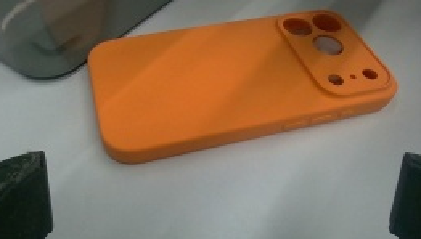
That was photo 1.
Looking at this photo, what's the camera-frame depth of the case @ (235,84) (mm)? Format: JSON {"estimate_mm": 177}
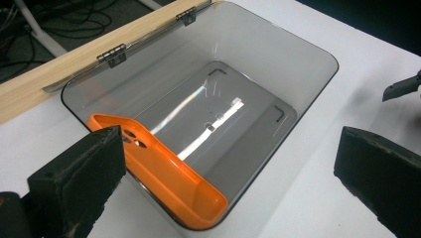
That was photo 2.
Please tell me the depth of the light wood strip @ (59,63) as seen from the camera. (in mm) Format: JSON {"estimate_mm": 359}
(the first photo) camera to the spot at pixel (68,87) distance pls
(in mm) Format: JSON {"estimate_mm": 182}
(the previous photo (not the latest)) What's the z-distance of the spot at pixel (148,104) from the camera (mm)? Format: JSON {"estimate_mm": 164}
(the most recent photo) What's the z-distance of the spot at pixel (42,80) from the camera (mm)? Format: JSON {"estimate_mm": 337}
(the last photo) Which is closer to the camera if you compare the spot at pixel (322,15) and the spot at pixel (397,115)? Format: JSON {"estimate": "spot at pixel (397,115)"}
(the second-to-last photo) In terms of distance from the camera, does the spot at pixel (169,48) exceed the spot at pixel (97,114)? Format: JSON {"estimate": true}
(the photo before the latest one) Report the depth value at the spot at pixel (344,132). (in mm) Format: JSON {"estimate_mm": 180}
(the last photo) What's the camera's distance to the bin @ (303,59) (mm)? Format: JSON {"estimate_mm": 262}
